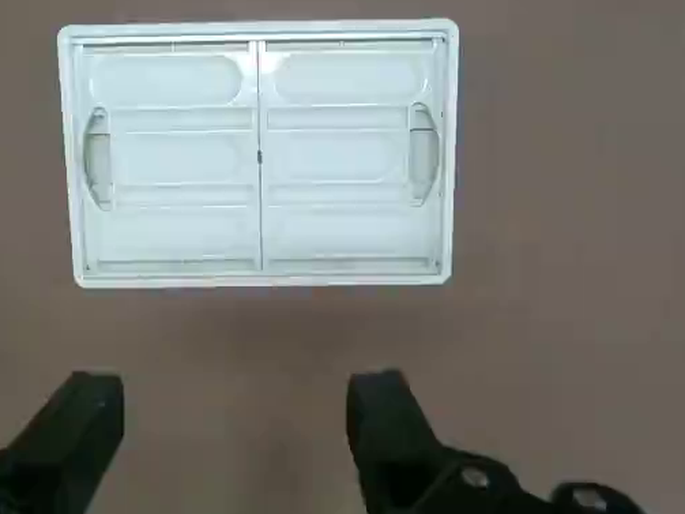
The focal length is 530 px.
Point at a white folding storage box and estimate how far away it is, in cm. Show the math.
Position in the image: (243, 154)
Endpoints: (66, 156), (454, 151)
Span in the image = √((454 - 66)² + (156 - 151)²) = 388 px
Actual span ≈ 41.8 cm
Distance = focal length · actual span / span in the image = 530 · 41.8 / 388 = 57.1 cm
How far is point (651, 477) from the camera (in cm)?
65.8
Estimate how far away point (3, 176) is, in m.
0.61
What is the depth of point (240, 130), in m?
0.57
